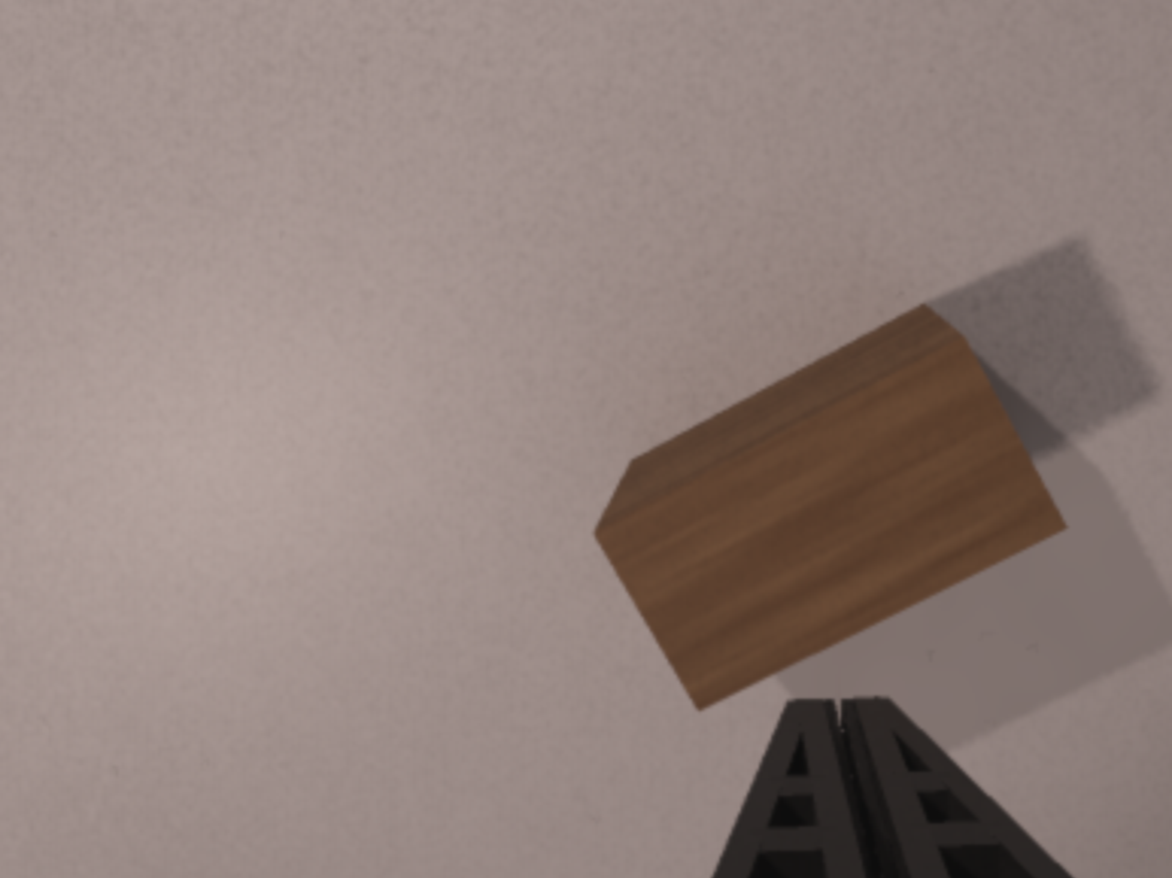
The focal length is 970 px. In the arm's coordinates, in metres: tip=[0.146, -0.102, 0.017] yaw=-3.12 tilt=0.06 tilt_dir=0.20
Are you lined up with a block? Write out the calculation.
Block: at (824, 505)
Where the gripper would land: (812, 488)
Offset right in the image ≈ 0.002 m
Offset up in the image ≈ -0.003 m
Image right, in the arm's axes = (cos(yaw), sin(yaw)) = (cos(-3.12), sin(-3.12)) = (-1.000, -0.022)
Image up, in the arm's axes = (-sin(yaw), cos(yaw)) = (0.022, -1.000)
Move = offset right × image right + offset up × image up = 0.002 × (-1.000, -0.022) + (-0.003) × (0.022, -1.000) = (-0.002, 0.003) m
Target = tip + move = (0.146, -0.102) + (-0.002, 0.003) = (0.144, -0.099) m
Length of the move = √((-0.002)² + 0.003²) = 0.004 m
Lined up (within 0.02 m)? 0.004 < 0.02, so yes
